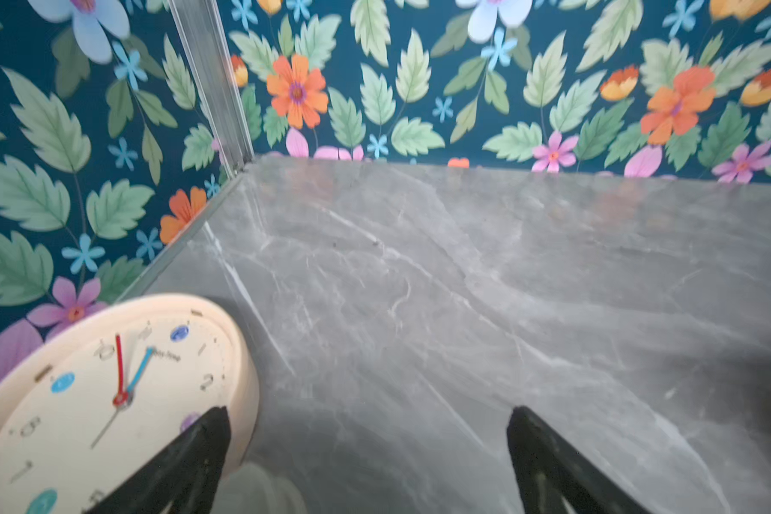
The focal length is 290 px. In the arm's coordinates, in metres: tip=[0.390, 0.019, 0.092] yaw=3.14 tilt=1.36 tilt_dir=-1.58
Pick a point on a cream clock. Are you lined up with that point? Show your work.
Cream clock: at (111, 389)
Spot straight below the gripper: (373, 497)
Gap right in the image ≈ -0.150 m
Gap up in the image ≈ 0.041 m
Image right, in the arm's axes = (cos(yaw), sin(yaw)) = (cos(3.14), sin(3.14)) = (-1.000, 0.002)
Image up, in the arm's axes = (-sin(yaw), cos(yaw)) = (-0.002, -1.000)
Move = gap right × image right + gap up × image up = -0.150 × (-1.000, 0.002) + 0.041 × (-0.002, -1.000) = (0.150, -0.041) m
New position = tip + move = (0.390, 0.019) + (0.150, -0.041) = (0.540, -0.022) m
Distance to move = √(0.150² + (-0.041)²) = 0.156 m
Lined up (within 0.02 m)? 0.156 ≥ 0.02, so no
